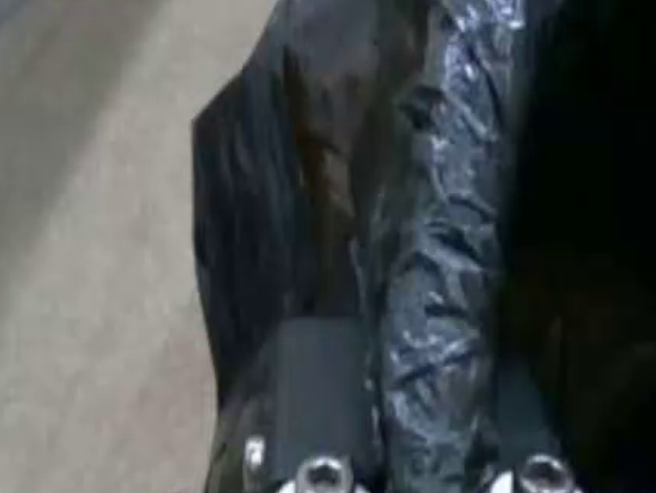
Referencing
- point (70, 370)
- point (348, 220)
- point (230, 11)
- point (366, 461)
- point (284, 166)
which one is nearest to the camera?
point (366, 461)

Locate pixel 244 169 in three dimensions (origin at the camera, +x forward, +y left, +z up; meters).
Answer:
(0.164, 0.018, 0.012)

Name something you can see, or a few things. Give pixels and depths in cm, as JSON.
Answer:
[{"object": "liner", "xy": [440, 260], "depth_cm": 11.0}]

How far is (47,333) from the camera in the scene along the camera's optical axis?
535mm

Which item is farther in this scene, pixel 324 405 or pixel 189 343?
pixel 189 343

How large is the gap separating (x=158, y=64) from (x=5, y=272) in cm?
20.9

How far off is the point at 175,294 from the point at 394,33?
0.457 metres

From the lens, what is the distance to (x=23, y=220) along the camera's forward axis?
58.3 centimetres

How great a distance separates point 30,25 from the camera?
692mm

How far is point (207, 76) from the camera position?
674mm

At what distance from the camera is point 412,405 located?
0.343ft

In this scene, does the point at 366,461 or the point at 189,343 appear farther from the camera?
the point at 189,343

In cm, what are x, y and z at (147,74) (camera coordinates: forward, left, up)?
(67.7, 16.1, 11.4)

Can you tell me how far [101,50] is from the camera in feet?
2.252

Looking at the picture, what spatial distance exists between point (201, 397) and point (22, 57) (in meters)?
0.313

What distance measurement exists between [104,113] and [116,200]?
0.078 metres

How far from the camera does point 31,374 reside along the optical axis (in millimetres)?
515

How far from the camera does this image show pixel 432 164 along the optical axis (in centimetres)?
11.4
